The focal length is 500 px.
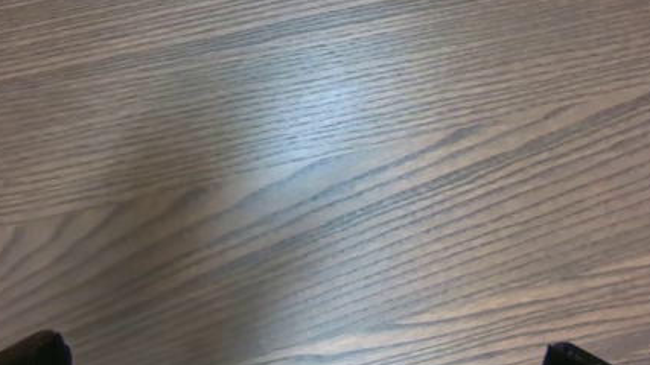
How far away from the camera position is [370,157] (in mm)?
332

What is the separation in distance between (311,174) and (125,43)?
14.4 centimetres

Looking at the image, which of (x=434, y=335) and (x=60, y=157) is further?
(x=434, y=335)

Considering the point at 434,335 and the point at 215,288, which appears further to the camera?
the point at 434,335

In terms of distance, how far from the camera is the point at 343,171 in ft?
1.083

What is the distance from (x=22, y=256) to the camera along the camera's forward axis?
303mm

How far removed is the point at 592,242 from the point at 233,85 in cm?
27.5

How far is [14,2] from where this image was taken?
297mm

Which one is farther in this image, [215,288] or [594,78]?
[594,78]

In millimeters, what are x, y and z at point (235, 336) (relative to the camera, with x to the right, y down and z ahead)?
(-60, 102, 325)

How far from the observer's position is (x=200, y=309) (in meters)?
0.321

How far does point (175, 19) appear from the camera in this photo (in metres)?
0.311

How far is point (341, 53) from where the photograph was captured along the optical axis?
12.86 inches

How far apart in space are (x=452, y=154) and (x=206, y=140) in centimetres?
16.5

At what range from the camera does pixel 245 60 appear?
1.043 ft

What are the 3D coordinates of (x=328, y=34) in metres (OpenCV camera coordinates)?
(0.002, -0.097, 0.325)

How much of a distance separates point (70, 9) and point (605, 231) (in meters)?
0.391

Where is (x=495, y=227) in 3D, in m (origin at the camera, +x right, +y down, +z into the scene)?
(0.118, 0.031, 0.347)

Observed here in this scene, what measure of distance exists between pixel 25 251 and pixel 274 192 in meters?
0.162

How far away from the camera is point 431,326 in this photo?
1.127 feet

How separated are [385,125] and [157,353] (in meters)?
0.212
